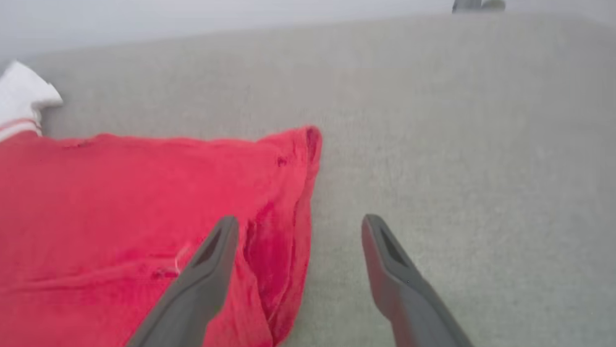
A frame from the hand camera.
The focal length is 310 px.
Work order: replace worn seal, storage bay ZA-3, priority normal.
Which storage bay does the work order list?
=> Bay ZA-3
For the point at [102, 67] and the point at [25, 323], how much farther from the camera is the first? Tell me briefly.
=> About 15.7cm.
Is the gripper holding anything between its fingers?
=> No, nothing is gripped between the two fingers.
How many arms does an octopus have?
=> Eight arms
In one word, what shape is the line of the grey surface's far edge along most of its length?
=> Straight
The point at [298, 263] — depth? Tell me briefly.
=> 19.2cm.
How far off is the point located at [293, 239] from whoever took this picture? Tell me briefly.
=> The point located at [293, 239] sits about 19.7cm away.
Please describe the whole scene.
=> A rumpled red cloth lies on the left side of a plain grey surface, with something white at the far left edge. Two dark gripper fingers reach in from the bottom, and a small dark object sits at the top right. The area beyond the grey surface is pale.
Estimate the distance from the camera to the point at [584, 273]. Tell me briefly.
=> It's roughly 19.3cm from the lens.
